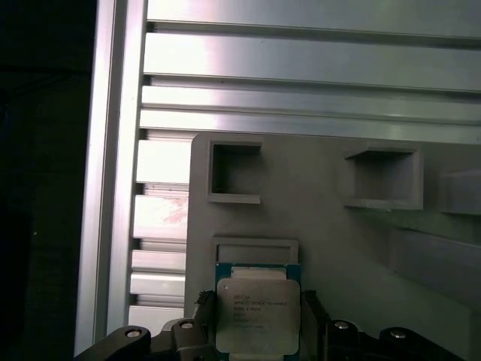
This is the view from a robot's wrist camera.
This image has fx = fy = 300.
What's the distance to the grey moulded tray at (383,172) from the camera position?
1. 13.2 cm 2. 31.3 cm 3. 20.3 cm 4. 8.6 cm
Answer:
3
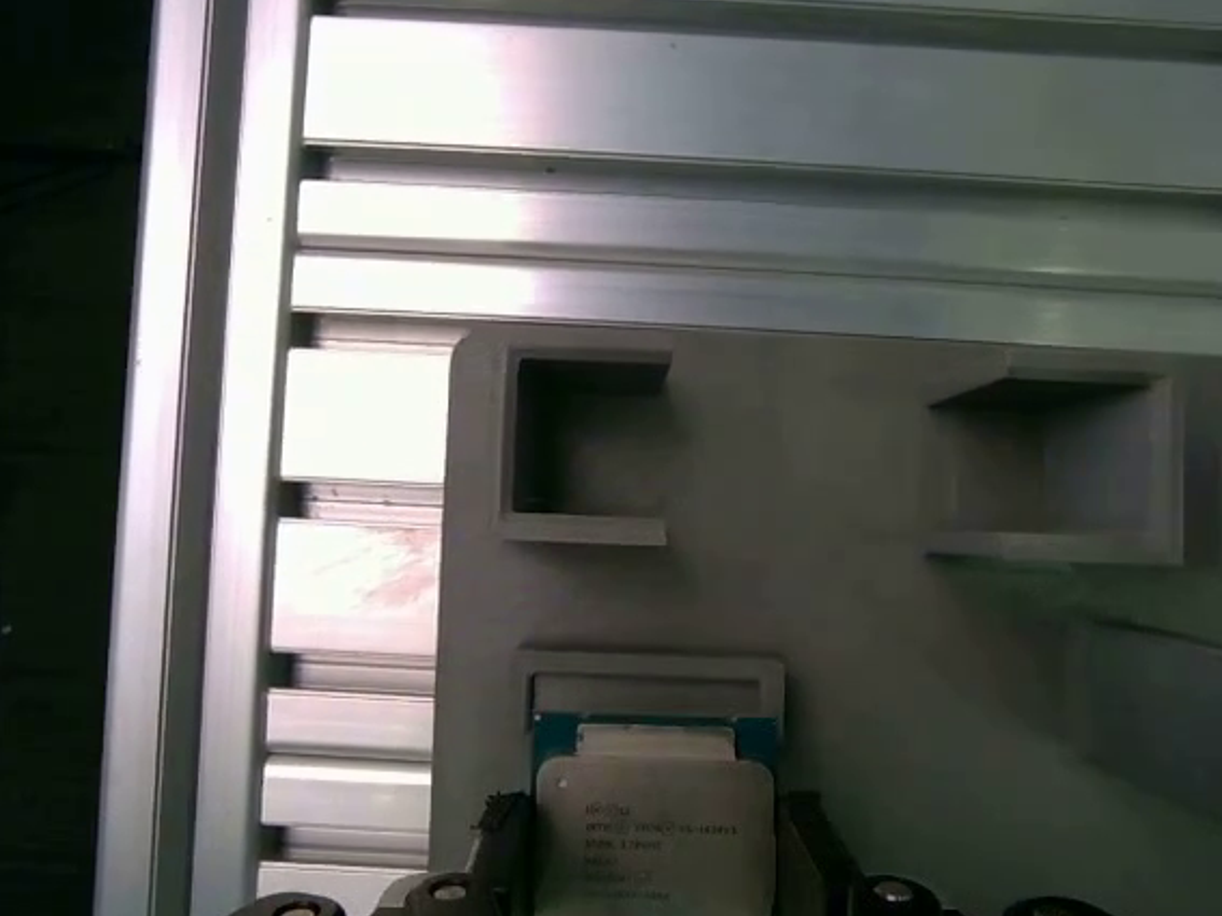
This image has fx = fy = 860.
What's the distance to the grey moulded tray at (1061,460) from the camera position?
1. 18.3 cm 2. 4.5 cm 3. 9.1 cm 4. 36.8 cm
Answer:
1
